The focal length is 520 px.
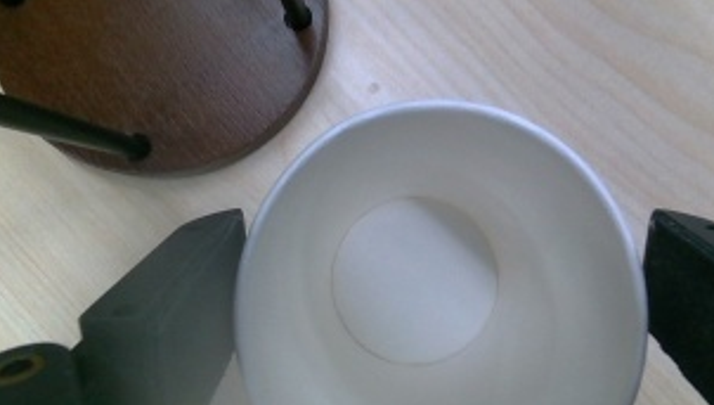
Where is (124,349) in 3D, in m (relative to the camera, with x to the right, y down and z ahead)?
(-0.029, 0.018, 0.067)

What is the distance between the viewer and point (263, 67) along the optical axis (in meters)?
0.163

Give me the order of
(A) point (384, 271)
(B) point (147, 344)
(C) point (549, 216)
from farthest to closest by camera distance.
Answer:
(A) point (384, 271) → (C) point (549, 216) → (B) point (147, 344)

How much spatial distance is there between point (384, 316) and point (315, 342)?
0.136 ft

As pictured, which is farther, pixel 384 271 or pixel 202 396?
pixel 384 271

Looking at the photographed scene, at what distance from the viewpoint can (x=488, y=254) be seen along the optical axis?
157 mm

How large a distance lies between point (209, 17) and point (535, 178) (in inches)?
4.66

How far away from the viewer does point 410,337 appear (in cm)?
16.0

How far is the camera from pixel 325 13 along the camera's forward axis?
0.166m

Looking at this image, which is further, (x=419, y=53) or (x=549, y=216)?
(x=419, y=53)

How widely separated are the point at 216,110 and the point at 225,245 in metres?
0.086

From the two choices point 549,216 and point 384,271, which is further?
point 384,271

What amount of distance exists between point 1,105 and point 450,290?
4.76 inches

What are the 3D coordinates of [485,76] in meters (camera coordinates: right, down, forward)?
(0.044, -0.042, 0.170)

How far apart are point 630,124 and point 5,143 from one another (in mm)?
207

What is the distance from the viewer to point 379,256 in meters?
0.161

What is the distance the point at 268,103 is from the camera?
0.162 m

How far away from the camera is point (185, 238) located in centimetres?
8.8

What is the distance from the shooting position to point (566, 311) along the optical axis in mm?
108

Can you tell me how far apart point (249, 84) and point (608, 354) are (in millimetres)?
126

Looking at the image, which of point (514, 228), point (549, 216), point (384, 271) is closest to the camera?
point (549, 216)

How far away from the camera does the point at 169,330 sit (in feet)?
0.225

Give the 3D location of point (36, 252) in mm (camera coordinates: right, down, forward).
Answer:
(-103, 16, 174)
